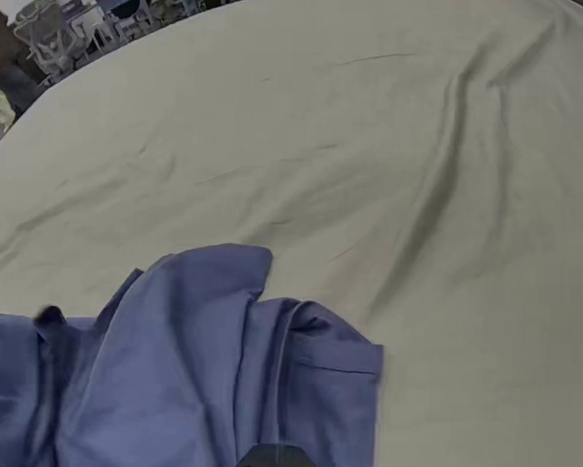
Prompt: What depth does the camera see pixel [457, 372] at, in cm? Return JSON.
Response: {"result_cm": 17.9}

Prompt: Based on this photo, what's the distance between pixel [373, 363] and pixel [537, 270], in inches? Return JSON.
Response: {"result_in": 5.4}

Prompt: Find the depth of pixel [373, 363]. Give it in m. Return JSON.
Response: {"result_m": 0.192}

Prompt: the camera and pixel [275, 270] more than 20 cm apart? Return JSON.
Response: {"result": true}

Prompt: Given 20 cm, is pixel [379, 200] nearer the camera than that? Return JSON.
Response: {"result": false}

